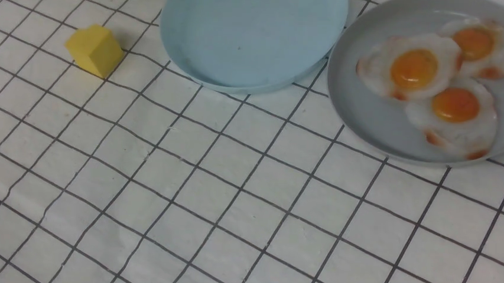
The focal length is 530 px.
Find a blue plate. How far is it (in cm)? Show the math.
Position in the image: (246, 36)
Opposite edges: (162, 40), (335, 40)
Size in pixels = 335 - 162 = 173 px
Actual size ≈ 17.0 cm
Distance = focal length × actual size / size in pixels = 530 × 17.0 / 173 = 52.1 cm
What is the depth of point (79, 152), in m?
0.515
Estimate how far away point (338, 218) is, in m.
0.439
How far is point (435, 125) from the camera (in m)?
0.451
